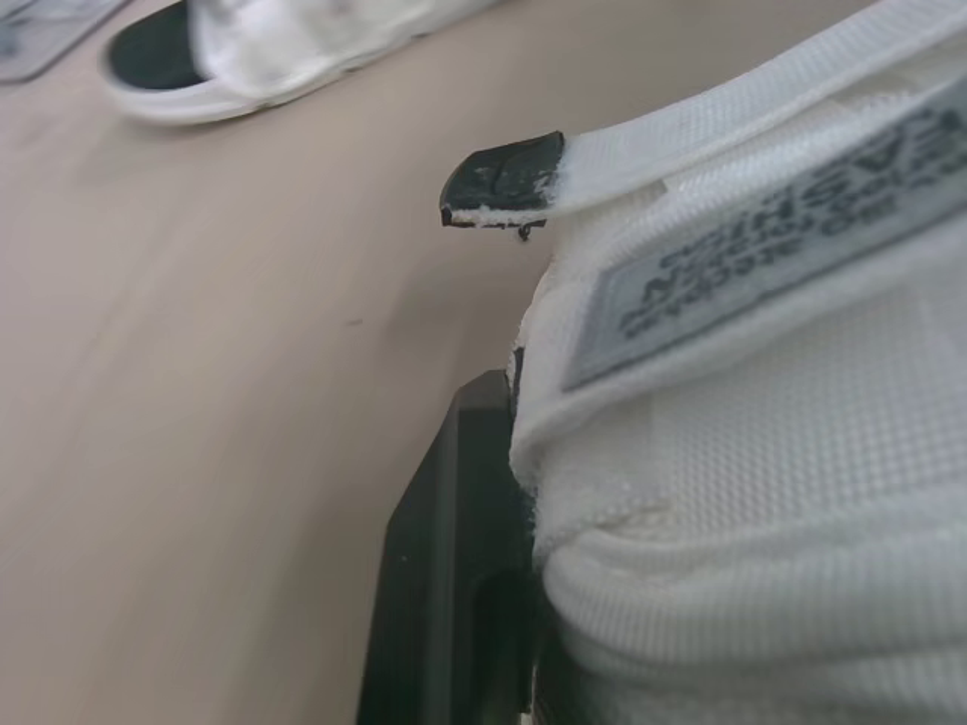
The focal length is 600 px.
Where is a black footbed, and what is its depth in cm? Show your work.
Pixel: (136, 61)
Endpoints: (106, 62), (190, 42)
Span in the image = sqrt((190 - 106)^2 + (62 - 42)^2) = 86 px
True span: about 3.9 cm
Depth = focal length * true span / span in the image = 600 * 3.9 / 86 = 27.2 cm
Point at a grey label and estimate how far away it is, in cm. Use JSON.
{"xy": [892, 188], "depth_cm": 6.1}
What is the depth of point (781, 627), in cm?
5.1
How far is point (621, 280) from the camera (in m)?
0.065
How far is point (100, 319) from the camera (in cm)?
20.7
